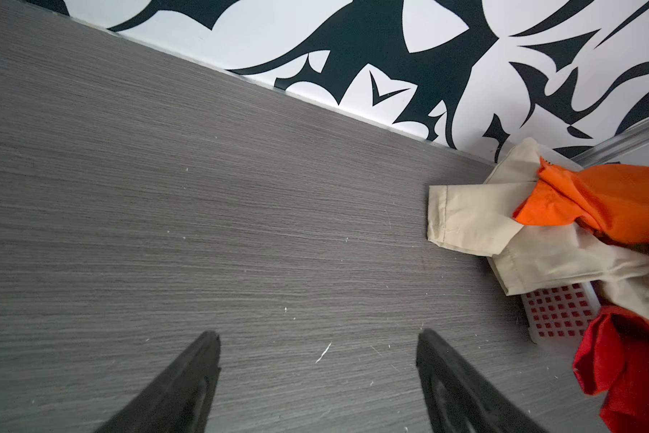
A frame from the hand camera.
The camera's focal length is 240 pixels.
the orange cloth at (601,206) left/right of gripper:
right
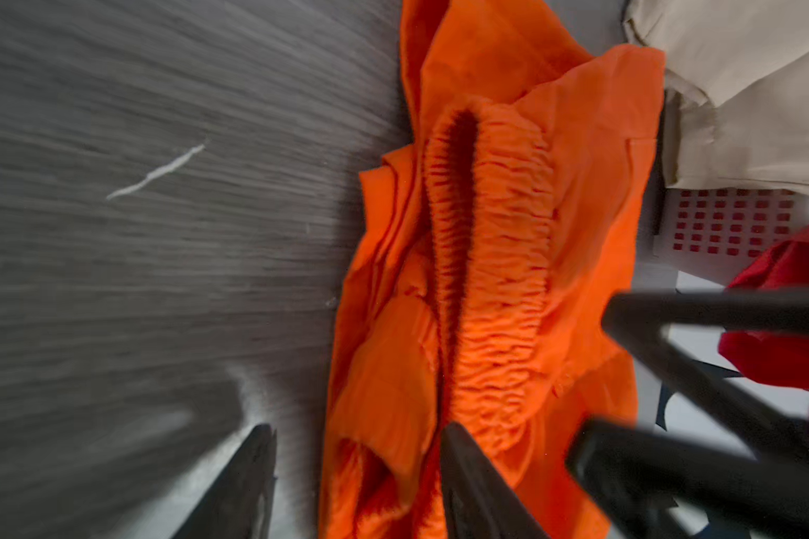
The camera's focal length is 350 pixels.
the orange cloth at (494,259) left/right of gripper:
right
